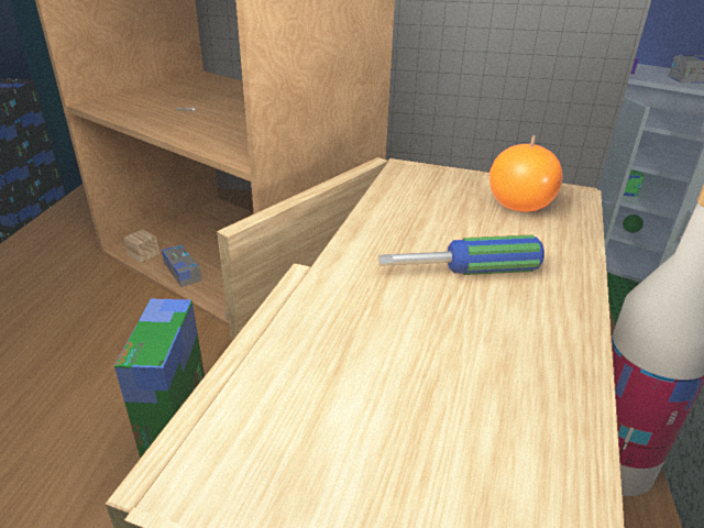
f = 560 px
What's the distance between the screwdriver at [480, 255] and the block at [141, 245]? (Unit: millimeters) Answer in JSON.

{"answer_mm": 576}

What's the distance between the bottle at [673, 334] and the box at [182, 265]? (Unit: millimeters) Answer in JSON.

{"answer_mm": 598}

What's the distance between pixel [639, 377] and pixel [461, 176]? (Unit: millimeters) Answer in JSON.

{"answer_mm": 243}

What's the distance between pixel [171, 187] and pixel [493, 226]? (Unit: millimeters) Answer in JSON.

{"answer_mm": 611}

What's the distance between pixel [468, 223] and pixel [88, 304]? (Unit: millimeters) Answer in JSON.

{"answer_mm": 540}

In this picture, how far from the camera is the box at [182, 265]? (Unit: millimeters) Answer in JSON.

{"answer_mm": 785}

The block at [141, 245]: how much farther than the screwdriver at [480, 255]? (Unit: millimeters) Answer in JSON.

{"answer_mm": 413}

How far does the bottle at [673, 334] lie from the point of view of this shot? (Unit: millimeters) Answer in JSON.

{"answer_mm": 435}

